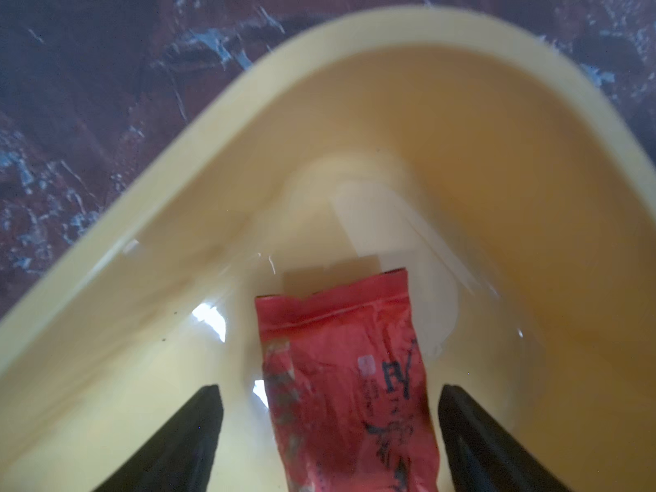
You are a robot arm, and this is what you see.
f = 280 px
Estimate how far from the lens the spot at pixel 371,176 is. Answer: The spot at pixel 371,176 sits about 10.8 centimeters away.
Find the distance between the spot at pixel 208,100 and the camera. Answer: About 10.4 centimeters from the camera.
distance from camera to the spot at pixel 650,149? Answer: Maybe 12.3 centimeters.
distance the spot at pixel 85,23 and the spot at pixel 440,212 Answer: It comes to 14.5 centimeters.
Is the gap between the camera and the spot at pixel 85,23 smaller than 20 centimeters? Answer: Yes.
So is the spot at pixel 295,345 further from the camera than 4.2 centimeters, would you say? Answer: Yes.
